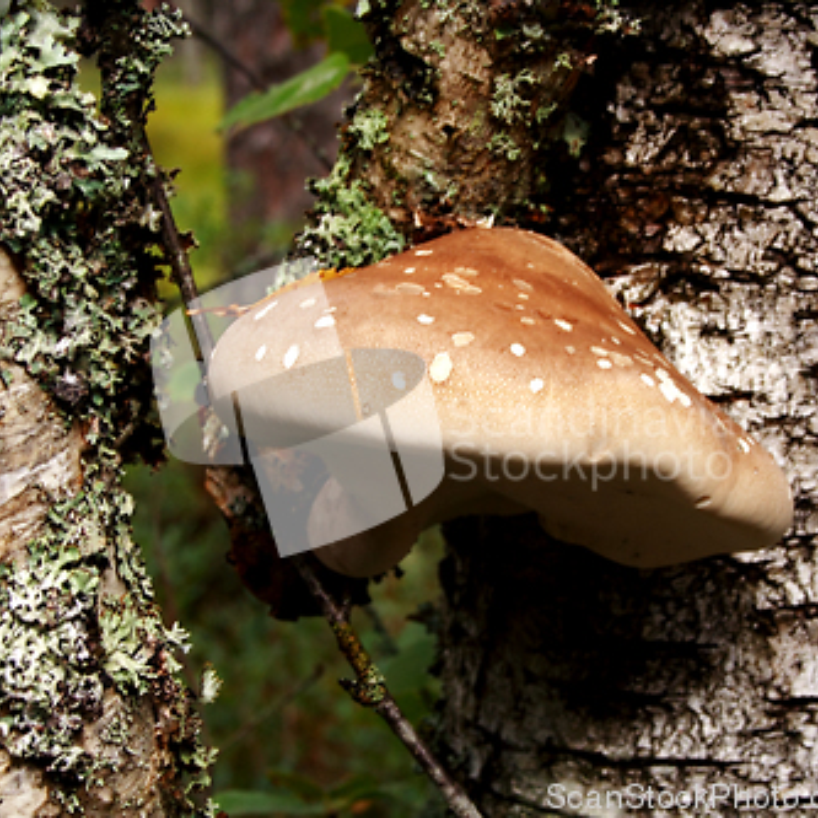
Q1. What's the 3D distance the green leaf near (291, 92) to the brown mushroom cap near (504, 406), in centimeters?
A1. 20.4 cm.

Q2. Which is nearer to the camera, would you say: the green leaf near (291, 92) or the brown mushroom cap near (504, 406)?
A2. The brown mushroom cap.

Q3. Distance of the spot at (684, 431) from the lens, in centimeters?
A3. 21.0 cm.

Q4. The spot at (735, 701) to the spot at (148, 227), how far, in centimeters?
A4. 19.2 cm.

Q5. need distance the spot at (684, 431) to the spot at (760, 416)
[centimeters]
A5. 7.0 cm.

Q6. 20 cm: is the spot at (760, 416) farther than that from the camera? Reply YES or NO.
A6. YES.

Q7. Determine whether the spot at (735, 701) is located at a distance greater than 10 cm from the camera. Reply YES or NO.
A7. YES.

